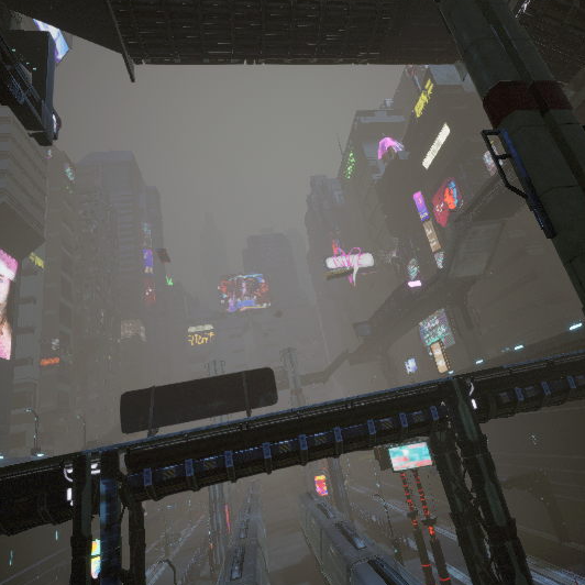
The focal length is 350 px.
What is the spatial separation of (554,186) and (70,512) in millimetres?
17211

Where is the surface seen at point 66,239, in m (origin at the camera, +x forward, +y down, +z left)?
(82.73, -11.46, 49.90)

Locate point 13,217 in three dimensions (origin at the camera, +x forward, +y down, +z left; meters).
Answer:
(48.72, -9.50, 35.85)

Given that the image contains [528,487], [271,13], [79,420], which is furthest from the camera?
[79,420]

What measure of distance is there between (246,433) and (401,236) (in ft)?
207

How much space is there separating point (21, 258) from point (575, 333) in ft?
216

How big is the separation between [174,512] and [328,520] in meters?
53.5

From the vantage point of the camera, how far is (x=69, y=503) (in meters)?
11.7

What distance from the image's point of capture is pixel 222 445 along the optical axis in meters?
12.4

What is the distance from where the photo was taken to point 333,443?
42.6ft

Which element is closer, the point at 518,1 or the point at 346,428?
the point at 346,428

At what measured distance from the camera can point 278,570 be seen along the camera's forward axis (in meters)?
34.3

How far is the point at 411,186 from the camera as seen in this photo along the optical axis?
201 feet

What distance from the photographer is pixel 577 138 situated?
9232mm

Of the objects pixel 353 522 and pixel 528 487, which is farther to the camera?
pixel 353 522

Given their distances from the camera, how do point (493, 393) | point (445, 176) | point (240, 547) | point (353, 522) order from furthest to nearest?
point (445, 176), point (353, 522), point (240, 547), point (493, 393)

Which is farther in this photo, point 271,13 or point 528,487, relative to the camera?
point 528,487

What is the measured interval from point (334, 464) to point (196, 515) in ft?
139

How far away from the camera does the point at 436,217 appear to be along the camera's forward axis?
5133cm

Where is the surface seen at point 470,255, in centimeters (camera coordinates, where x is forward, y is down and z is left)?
(3551, -369, -1853)

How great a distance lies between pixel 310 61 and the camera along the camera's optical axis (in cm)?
1819

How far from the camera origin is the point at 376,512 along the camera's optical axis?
42470 millimetres

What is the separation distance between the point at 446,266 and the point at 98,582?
36.2 m
